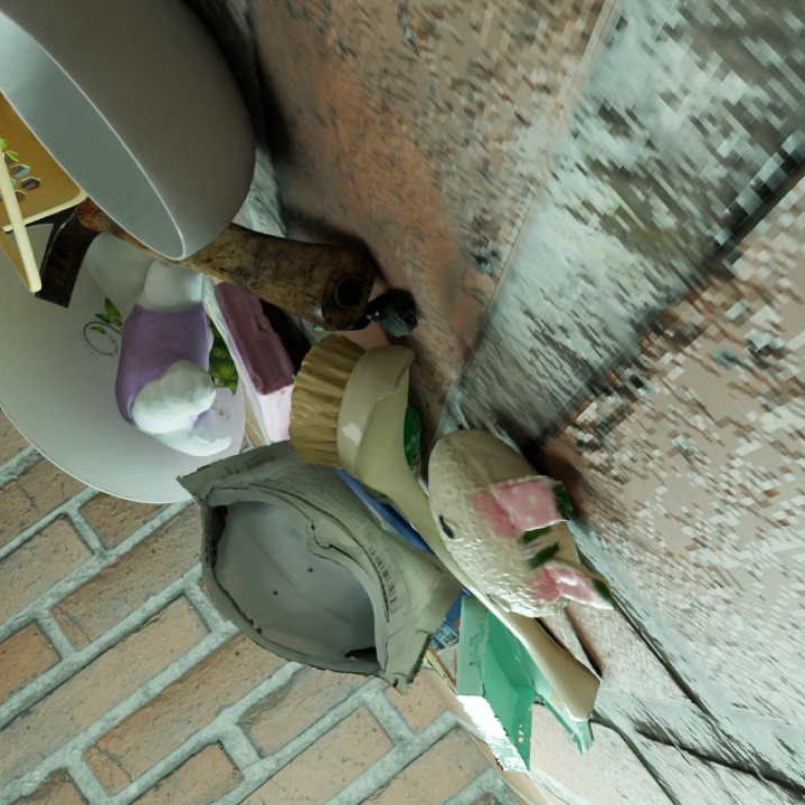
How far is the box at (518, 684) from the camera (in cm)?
68.2
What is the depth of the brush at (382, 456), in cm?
50.5
